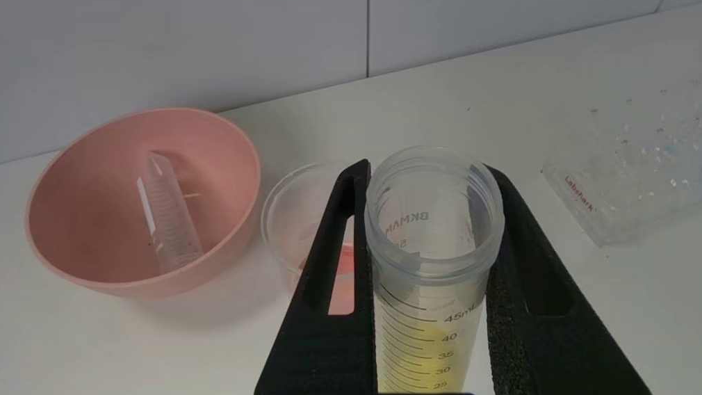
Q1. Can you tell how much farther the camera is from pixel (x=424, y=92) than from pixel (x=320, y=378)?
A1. 40.0 centimeters

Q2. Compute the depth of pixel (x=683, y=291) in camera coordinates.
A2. 33.4 centimeters

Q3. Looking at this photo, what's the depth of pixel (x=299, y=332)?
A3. 7.7 centimeters

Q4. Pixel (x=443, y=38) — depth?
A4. 48.1 centimeters

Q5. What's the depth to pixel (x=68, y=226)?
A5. 32.7 centimeters

